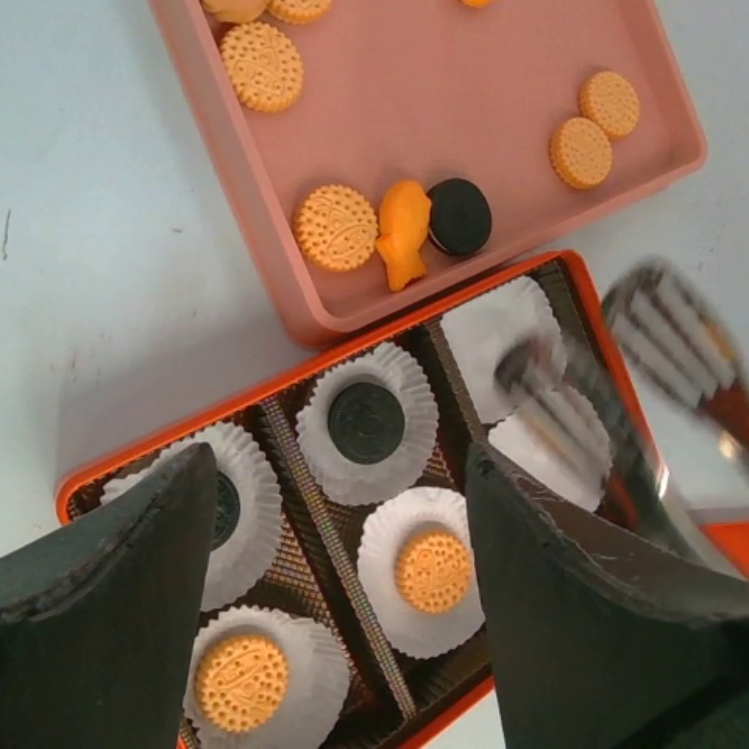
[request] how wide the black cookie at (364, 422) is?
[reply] 4.5 centimeters
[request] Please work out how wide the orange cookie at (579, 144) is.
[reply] 4.5 centimeters
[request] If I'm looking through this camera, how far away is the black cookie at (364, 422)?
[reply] 38.5 centimeters
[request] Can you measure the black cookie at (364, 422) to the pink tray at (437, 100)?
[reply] 20.7 centimeters
